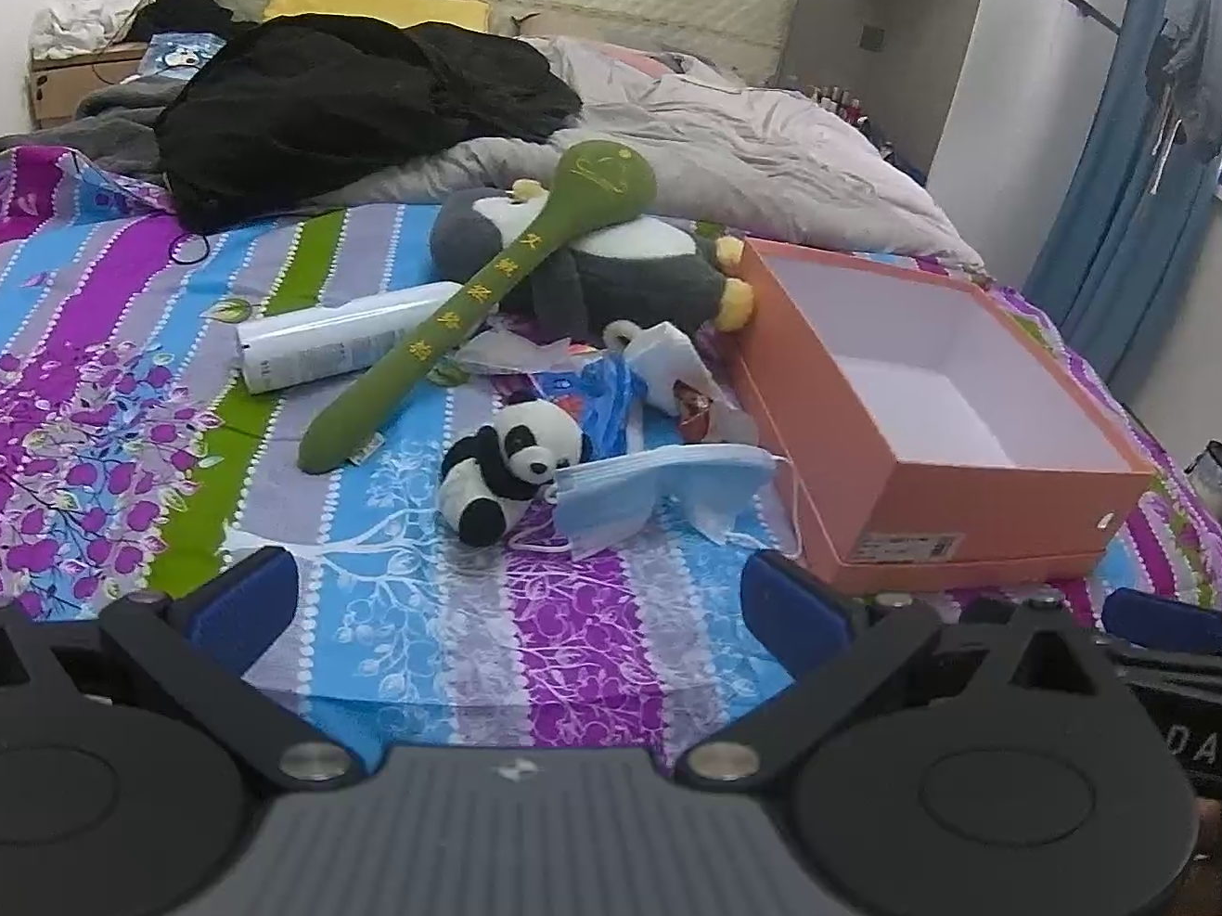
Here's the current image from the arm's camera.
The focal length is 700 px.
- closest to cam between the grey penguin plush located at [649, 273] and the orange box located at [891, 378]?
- the grey penguin plush
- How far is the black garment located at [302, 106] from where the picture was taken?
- approximately 72.8 centimetres
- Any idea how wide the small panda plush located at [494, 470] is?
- approximately 5.5 centimetres
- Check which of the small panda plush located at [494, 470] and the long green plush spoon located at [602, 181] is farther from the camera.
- the long green plush spoon
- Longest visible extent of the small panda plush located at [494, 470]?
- approximately 10.2 centimetres
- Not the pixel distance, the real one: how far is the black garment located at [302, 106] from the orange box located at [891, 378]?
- approximately 73.7 centimetres
